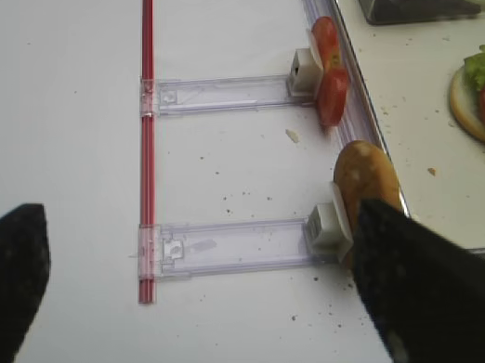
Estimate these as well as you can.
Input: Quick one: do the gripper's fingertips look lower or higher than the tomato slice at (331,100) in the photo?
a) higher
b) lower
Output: b
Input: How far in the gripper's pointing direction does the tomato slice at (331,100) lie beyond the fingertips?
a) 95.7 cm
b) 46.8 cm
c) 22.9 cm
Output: c
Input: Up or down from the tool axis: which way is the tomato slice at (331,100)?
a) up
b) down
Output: b
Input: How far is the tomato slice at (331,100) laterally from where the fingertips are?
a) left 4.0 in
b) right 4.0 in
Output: b
